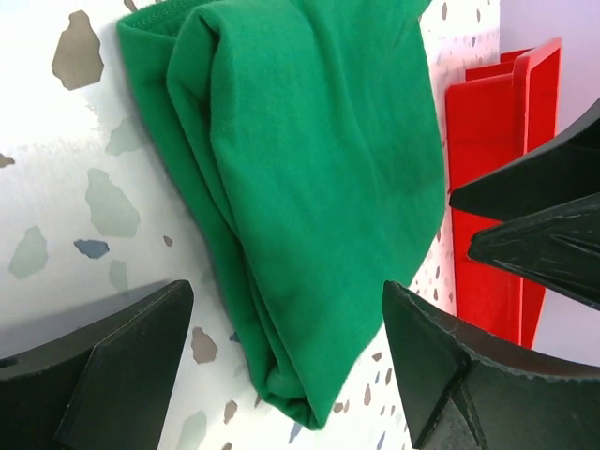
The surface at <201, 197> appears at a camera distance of 14 cm.
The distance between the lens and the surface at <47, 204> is 11 cm.
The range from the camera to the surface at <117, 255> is 13 cm.
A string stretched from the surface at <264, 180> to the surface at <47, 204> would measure 7 cm.
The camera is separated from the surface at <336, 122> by 18 cm.
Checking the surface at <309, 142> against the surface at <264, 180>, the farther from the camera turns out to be the surface at <309, 142>.
